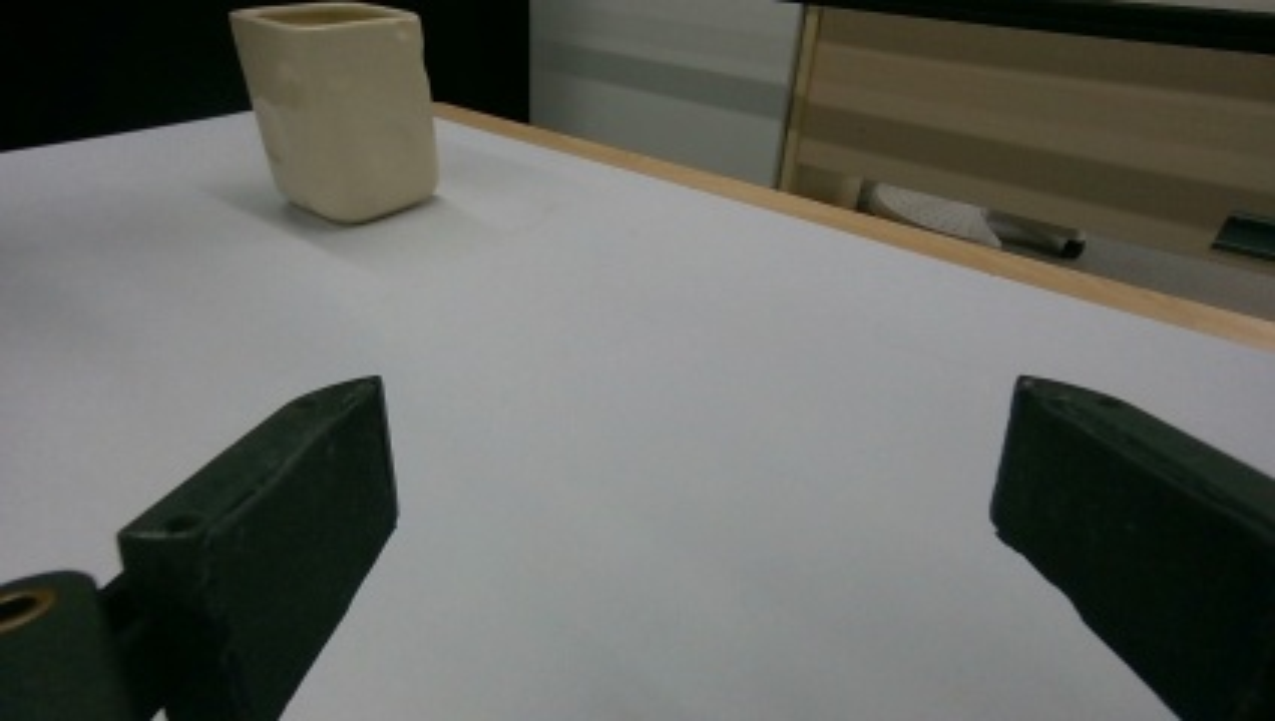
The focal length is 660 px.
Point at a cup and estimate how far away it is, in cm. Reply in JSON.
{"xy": [344, 103], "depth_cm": 34.4}
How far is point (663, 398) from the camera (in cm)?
26.1
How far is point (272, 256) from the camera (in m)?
0.349
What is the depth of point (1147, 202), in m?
1.156
